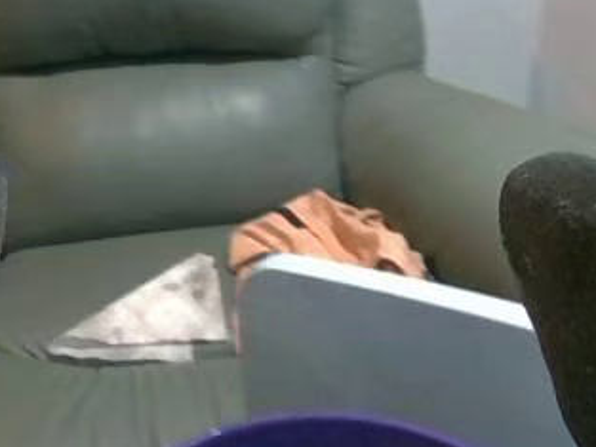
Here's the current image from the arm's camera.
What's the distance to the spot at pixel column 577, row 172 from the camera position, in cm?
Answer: Around 9.6 centimetres.
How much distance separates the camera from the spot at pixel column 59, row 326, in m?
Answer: Its depth is about 0.858 metres.
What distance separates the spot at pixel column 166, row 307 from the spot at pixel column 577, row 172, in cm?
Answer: I'd say 82.0 centimetres.
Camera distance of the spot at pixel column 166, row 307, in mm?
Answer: The spot at pixel column 166, row 307 sits about 888 millimetres away.
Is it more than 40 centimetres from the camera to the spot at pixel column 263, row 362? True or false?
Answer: true
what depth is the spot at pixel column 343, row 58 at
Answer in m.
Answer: It's about 1.157 metres away.
